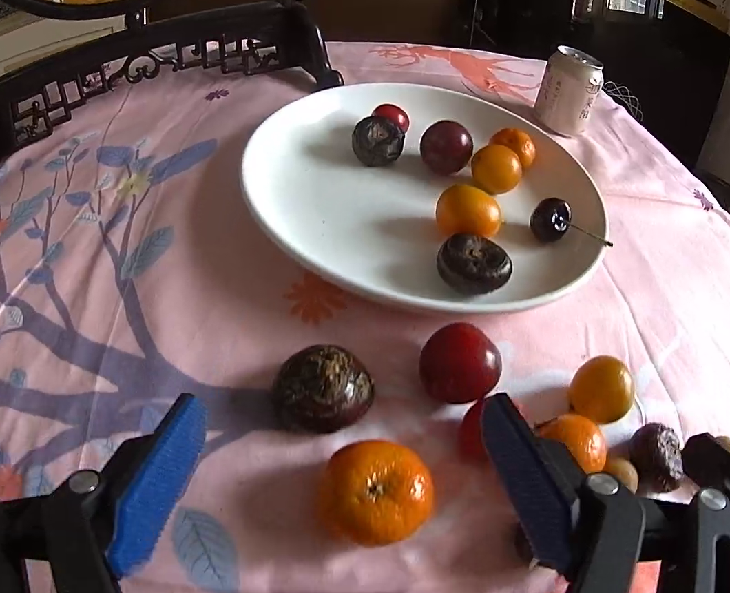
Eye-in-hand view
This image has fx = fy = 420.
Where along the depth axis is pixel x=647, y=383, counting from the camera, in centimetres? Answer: 21 cm
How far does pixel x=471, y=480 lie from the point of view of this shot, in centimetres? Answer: 18 cm
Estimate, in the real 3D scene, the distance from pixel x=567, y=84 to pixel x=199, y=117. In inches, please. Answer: 15 in
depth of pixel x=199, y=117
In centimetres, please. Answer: 36 cm
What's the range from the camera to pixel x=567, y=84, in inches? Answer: 14 in
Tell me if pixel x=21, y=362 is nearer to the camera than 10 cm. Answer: no
